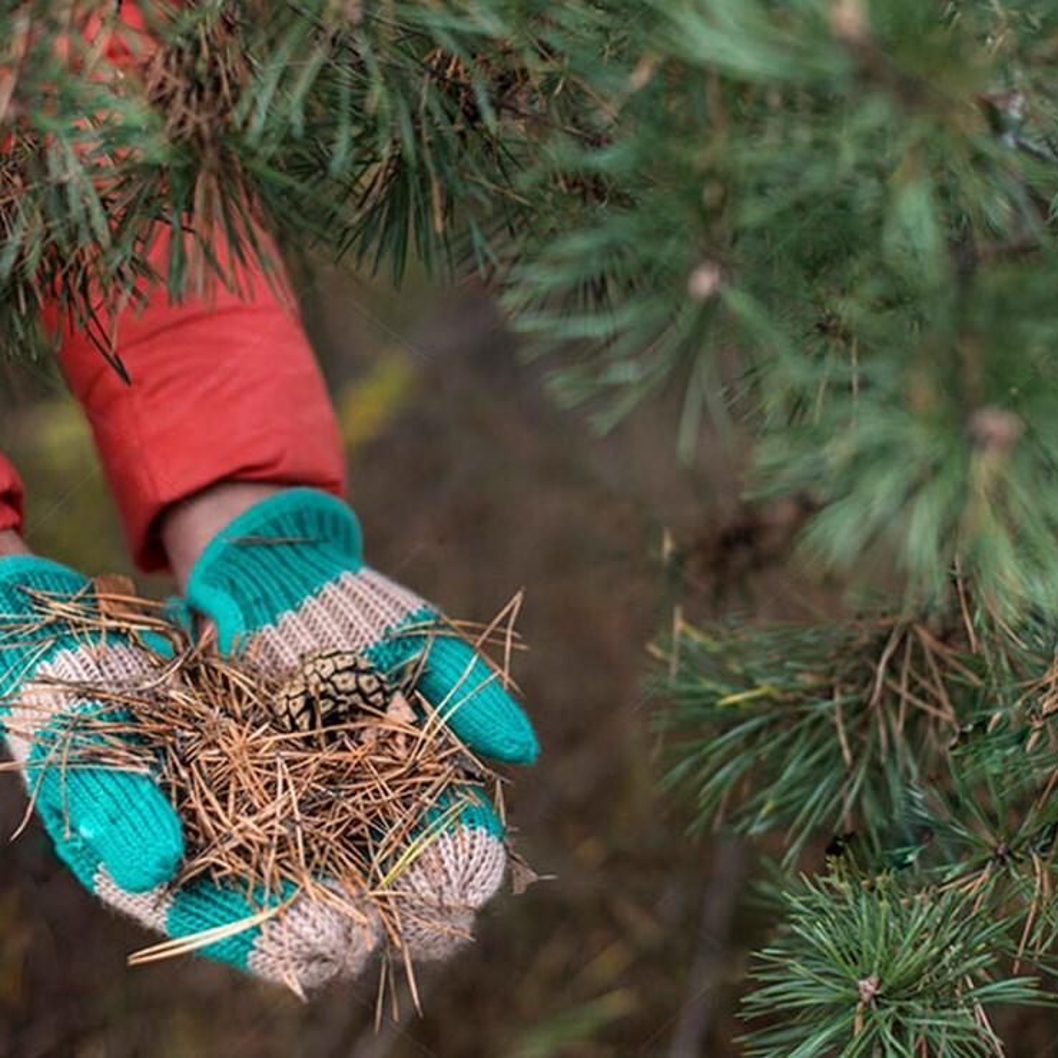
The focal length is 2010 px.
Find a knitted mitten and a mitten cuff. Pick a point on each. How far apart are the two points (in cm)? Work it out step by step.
Knitted mitten: at (398, 632), depth ≈ 92.0 cm
Mitten cuff: at (274, 559), depth ≈ 95.0 cm
Difference across the image ≈ 6.8 cm
Depth difference = 95.0 − 92.0 = 3.0 cm
Total distance = √(difference across the image² + depth difference²) = √(6.8² + 3.0²) = 7.4 cm
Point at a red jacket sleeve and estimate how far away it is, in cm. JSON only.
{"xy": [205, 400], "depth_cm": 96.2}
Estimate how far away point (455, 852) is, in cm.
85.5
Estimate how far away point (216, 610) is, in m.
0.94
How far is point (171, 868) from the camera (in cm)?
83.8
